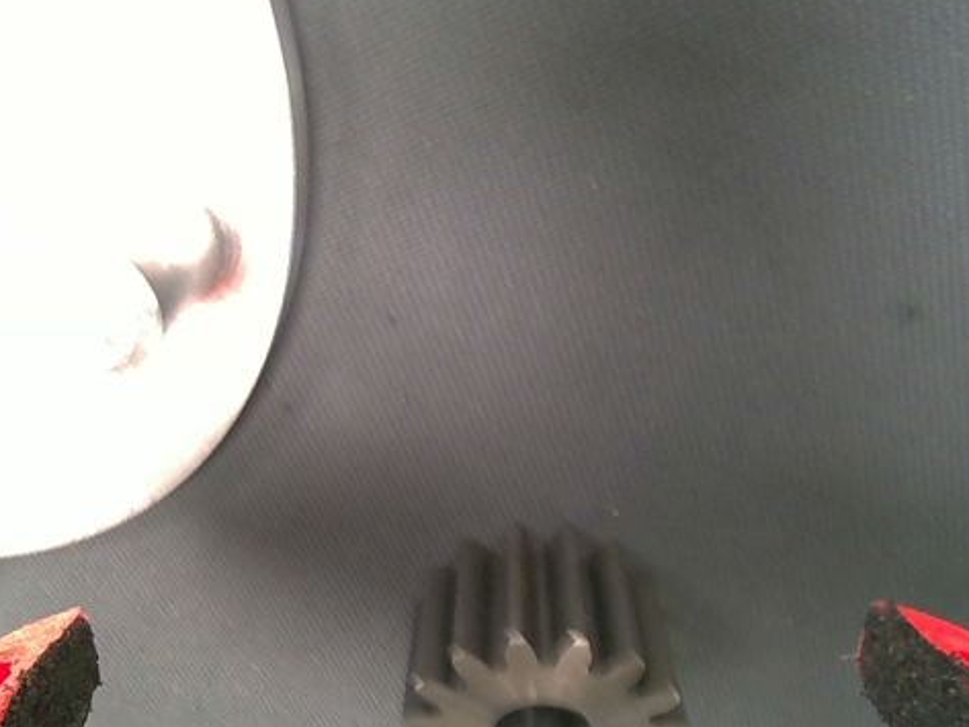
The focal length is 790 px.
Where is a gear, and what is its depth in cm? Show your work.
Pixel: (548, 664)
Edge pixels: (404, 708), (669, 644)
Apparent span = √((669 − 404)² + (708 − 644)²) = 273 px
Real span ≈ 4.0 cm
Distance from the camera = focal length × real span / apparent span = 790 × 4.0 / 273 = 11.6 cm
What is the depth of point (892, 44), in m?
0.09
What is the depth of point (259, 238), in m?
0.10
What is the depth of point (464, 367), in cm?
11.2
